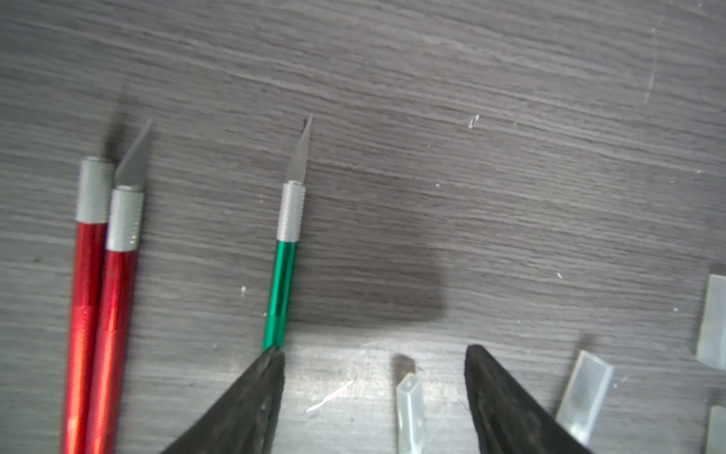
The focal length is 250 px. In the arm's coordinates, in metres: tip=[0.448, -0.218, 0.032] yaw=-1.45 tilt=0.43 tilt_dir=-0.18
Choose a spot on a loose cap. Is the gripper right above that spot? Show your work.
Loose cap: pixel (410, 405)
Where the gripper would land: (366, 346)
Error right in the picture ≈ 0.018 m
Error up in the picture ≈ -0.020 m
Picture right, in the arm's axes = (cos(yaw), sin(yaw)) = (cos(-1.45), sin(-1.45)) = (0.121, -0.993)
Picture up, in the arm's axes = (-sin(yaw), cos(yaw)) = (0.993, 0.121)
Move = error right × picture right + error up × picture up = 0.018 × (0.121, -0.993) + (-0.020) × (0.993, 0.121) = (-0.018, -0.020) m
New position = tip + move = (0.448, -0.218) + (-0.018, -0.020) = (0.430, -0.238) m
Distance to move = √((-0.018)² + (-0.020)²) = 0.027 m
Lined up (within 0.02 m)? 0.027 ≥ 0.02, so no
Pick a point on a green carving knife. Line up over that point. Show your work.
Green carving knife: pixel (281, 290)
Where the gripper would land: (366, 346)
Error right in the picture ≈ -0.032 m
Error up in the picture ≈ 0.025 m
Picture right, in the arm's axes = (cos(yaw), sin(yaw)) = (cos(-1.45), sin(-1.45)) = (0.121, -0.993)
Picture up, in the arm's axes = (-sin(yaw), cos(yaw)) = (0.993, 0.121)
Move = error right × picture right + error up × picture up = -0.032 × (0.121, -0.993) + 0.025 × (0.993, 0.121) = (0.021, 0.035) m
New position = tip + move = (0.448, -0.218) + (0.021, 0.035) = (0.469, -0.183) m
Distance to move = √(0.021² + 0.035²) = 0.041 m
Lined up before moving (within 0.02 m)? 0.041 ≥ 0.02, so no
